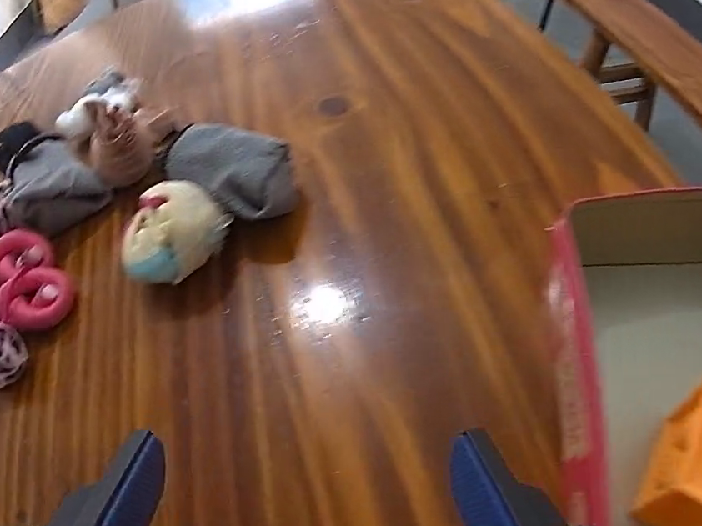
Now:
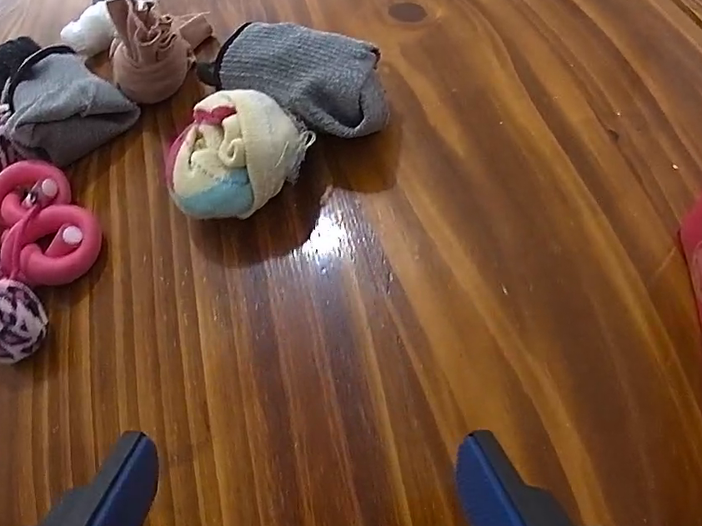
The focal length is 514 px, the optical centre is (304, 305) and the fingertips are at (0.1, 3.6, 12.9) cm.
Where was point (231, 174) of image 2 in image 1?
[161, 249]
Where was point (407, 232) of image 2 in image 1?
[299, 295]
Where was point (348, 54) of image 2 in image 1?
[259, 151]
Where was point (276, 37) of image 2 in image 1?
[207, 137]
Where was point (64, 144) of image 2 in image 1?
[51, 218]
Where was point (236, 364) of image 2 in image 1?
[160, 396]
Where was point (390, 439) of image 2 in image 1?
[265, 460]
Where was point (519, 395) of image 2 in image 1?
[372, 430]
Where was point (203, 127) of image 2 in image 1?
[146, 211]
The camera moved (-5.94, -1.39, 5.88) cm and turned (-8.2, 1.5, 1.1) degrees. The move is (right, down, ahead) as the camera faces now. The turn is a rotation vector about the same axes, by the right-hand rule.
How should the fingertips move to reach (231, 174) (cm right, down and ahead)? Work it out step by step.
In image 1: (161, 249)
Lens distortion: small
With the camera's turn undone = (161, 249) rotated by (8.2, -1.5, -1.1) degrees = (141, 175)
Shift in x = 141 - 231 = -90 px
Pixels from centre = 141 - 304 = -163 px
Depth = (focal length × move right - pixels from centre × move ahead) / shift = (514 × (-5.94) - (-163) × 5.88) / (-90) = (-3053.16 - (-958.44)) / (-90) = -2094.72 / (-90) = 23.3 cm
Right of the camera ≈ -3.4 cm
Down from the camera ≈ -6.1 cm
From the fingertips = (right, down, depth) - fingertips = (-3.4, -6.1, 23.3) - (0.1, 3.6, 12.9) = (-3.5, -9.7, 10.4) cm
Would closing now pinch that exact spot? no
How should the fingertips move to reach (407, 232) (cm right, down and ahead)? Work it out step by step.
In image 1: (299, 295)
Lens distortion: small
With the camera's turn undone = (299, 295) rotated by (8.2, -1.5, -1.1) degrees = (284, 221)
Shift in x = 284 - 407 = -123 px
Pixels from centre = 284 - 304 = -20 px
Depth = (focal length × move right - pixels from centre × move ahead) / shift = (514 × (-5.94) - (-20) × 5.88) / (-123) = (-3053.16 - (-117.6)) / (-123) = -2935.56 / (-123) = 23.9 cm
Right of the camera = (x - centre x) × depth / focal length = (407 - 304) × 23.9 / 514 = 4.8 cm
Down from the camera = (y - centre y) × depth / focal length = (232 - 305) × 23.9 / 514 = -3.4 cm
From the fingertips = (right, down, depth) - fingertips = (4.8, -3.4, 23.9) - (0.1, 3.6, 12.9) = (4.7, -7.0, 11.0) cm
Would closing now pinch that exact spot? no
